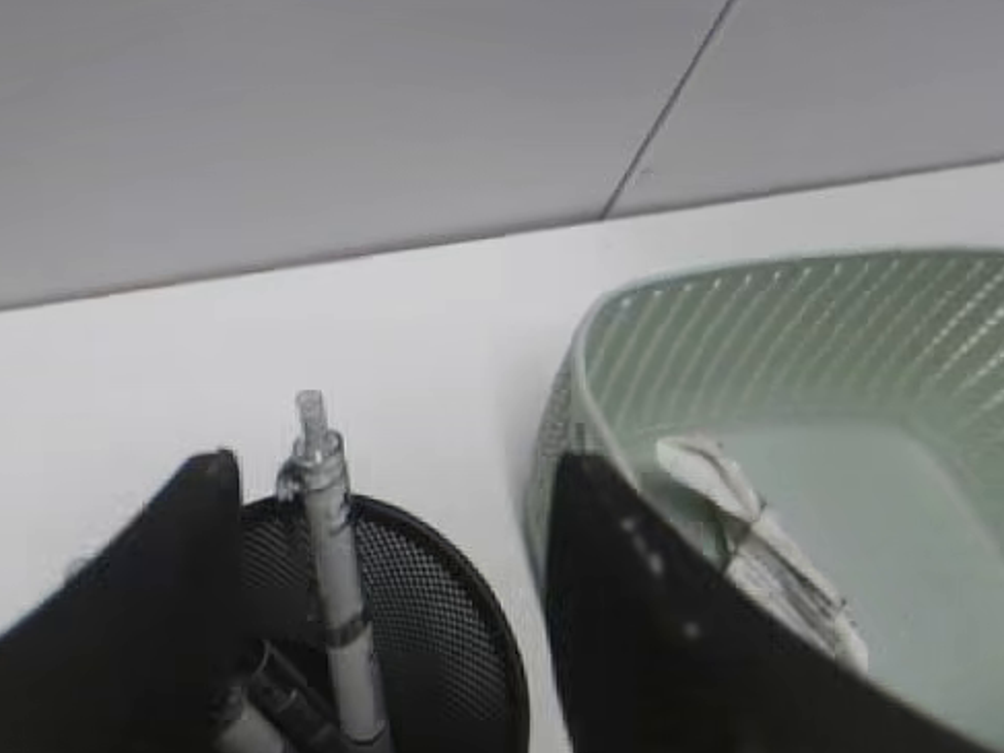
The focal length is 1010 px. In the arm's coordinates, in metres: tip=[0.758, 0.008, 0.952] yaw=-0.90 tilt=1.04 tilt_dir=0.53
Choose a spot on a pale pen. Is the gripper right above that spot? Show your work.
Pale pen: pixel (337, 603)
Going straight down, the gripper lands at: (259, 734)
Gap right in the image ≈ 0.014 m
Gap up in the image ≈ 0.024 m
Image right, in the arm's axes = (cos(yaw), sin(yaw)) = (cos(-0.90), sin(-0.90)) = (0.622, -0.783)
Image up, in the arm's axes = (-sin(yaw), cos(yaw)) = (0.783, 0.622)
Move = gap right × image right + gap up × image up = 0.014 × (0.622, -0.783) + 0.024 × (0.783, 0.622) = (0.028, 0.004) m
Target = tip + move = (0.758, 0.008) + (0.028, 0.004) = (0.786, 0.012) m
Distance to move = √(0.028² + 0.004²) = 0.028 m
Lined up (within 0.02 m)? 0.028 ≥ 0.02, so no
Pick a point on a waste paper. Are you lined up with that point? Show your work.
Waste paper: pixel (755, 545)
Going straight down, the gripper lands at: (259, 734)
Gap right in the image ≈ 0.161 m
Gap up in the image ≈ 0.075 m
Image right, in the arm's axes = (cos(yaw), sin(yaw)) = (cos(-0.90), sin(-0.90)) = (0.622, -0.783)
Image up, in the arm's axes = (-sin(yaw), cos(yaw)) = (0.783, 0.622)
Move = gap right × image right + gap up × image up = 0.161 × (0.622, -0.783) + 0.075 × (0.783, 0.622) = (0.159, -0.079) m
Target = tip + move = (0.758, 0.008) + (0.159, -0.079) = (0.917, -0.071) m
Distance to move = √(0.159² + (-0.079)²) = 0.178 m
Lined up (within 0.02 m)? 0.178 ≥ 0.02, so no
